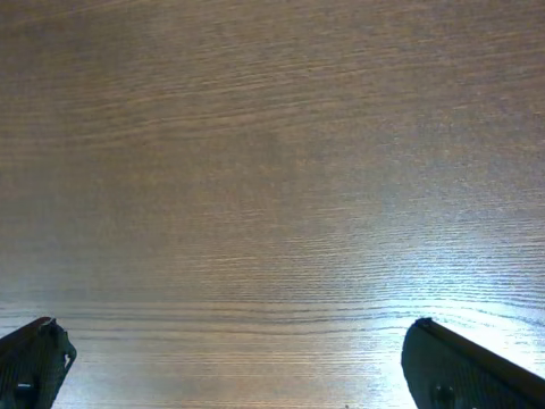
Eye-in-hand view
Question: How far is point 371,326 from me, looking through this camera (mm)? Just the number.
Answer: 306

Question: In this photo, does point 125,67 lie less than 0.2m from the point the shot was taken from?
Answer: no

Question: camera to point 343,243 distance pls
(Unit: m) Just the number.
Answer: 0.294

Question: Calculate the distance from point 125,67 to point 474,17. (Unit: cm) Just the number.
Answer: 25.1

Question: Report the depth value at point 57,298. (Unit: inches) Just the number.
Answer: 12.3

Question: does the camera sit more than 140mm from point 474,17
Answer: yes

